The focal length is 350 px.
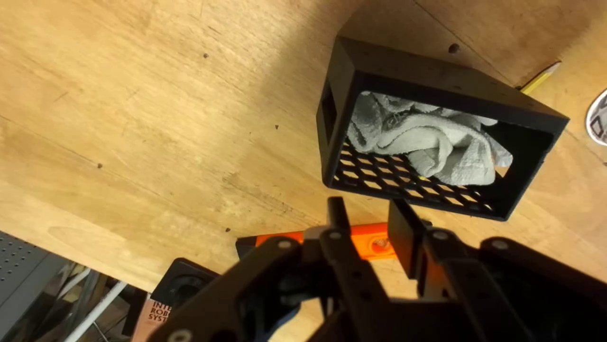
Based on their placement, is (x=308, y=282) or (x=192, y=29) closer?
(x=308, y=282)

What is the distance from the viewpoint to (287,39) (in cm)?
31.2

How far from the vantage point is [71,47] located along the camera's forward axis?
0.314 meters

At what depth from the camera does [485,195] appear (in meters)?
0.265

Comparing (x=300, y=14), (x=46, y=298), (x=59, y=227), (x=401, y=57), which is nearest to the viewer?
(x=401, y=57)

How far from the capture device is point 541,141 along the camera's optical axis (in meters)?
0.229

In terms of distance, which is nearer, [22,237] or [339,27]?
[339,27]

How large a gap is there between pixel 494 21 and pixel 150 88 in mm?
319

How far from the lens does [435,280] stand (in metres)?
0.116

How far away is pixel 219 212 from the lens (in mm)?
401

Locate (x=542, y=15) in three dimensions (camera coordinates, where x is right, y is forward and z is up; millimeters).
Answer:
(206, 303, 136)

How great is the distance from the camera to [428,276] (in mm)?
126

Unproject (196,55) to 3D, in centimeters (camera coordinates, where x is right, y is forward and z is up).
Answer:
(-9.9, 31.8, 10.7)

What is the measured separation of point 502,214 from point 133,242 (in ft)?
1.288

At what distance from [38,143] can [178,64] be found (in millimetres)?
176

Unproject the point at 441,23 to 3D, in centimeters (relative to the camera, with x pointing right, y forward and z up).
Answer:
(12.0, 30.6, 13.1)

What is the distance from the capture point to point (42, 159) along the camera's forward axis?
36.7cm

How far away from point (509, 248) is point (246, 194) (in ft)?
0.995

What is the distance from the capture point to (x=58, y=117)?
13.60 inches

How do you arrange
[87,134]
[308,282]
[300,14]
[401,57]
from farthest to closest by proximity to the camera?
1. [87,134]
2. [300,14]
3. [401,57]
4. [308,282]

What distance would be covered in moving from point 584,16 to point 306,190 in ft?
0.983

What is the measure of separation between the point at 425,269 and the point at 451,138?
0.168 m

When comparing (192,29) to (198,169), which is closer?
(192,29)
